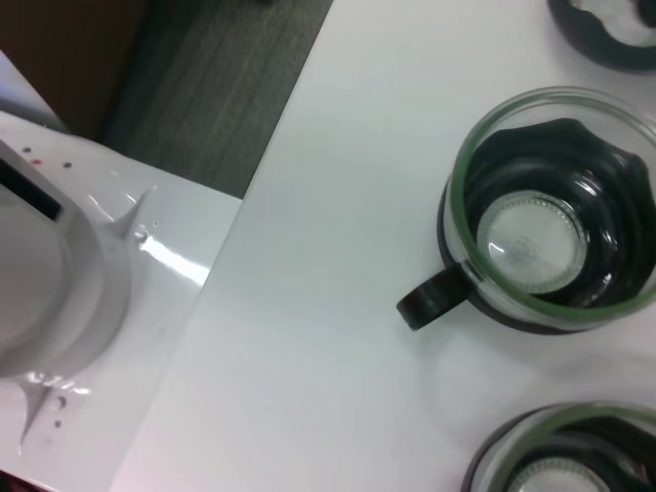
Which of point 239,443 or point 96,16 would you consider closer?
point 239,443

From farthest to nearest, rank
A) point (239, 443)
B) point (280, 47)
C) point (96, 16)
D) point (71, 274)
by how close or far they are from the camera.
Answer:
point (280, 47)
point (96, 16)
point (71, 274)
point (239, 443)

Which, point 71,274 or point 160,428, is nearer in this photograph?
point 160,428

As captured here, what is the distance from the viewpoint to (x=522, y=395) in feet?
0.731

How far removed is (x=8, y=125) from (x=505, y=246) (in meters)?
0.797

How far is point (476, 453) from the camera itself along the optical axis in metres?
0.217

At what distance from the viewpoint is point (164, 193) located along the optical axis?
0.789 metres

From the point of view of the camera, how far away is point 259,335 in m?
0.231

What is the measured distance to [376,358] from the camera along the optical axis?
22.7cm

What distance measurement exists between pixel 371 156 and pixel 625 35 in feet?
0.348

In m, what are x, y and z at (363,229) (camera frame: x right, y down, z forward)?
(0.011, -0.008, 0.241)

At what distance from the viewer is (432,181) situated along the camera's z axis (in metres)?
0.245

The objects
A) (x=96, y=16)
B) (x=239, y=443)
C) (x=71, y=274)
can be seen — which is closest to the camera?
(x=239, y=443)

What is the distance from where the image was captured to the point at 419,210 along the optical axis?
242 mm

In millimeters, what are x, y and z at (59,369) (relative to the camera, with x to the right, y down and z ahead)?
(-315, 139, 719)

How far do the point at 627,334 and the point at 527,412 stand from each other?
0.155 ft

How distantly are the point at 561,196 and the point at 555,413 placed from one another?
3.40 inches

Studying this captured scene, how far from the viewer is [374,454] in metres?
0.219

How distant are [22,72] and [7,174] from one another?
39.3 cm

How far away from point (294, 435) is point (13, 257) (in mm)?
451

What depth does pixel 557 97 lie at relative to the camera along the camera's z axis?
0.205 metres

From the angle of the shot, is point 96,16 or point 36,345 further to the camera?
point 96,16

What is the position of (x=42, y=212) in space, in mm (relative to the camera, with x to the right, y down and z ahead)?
(-278, -34, 597)
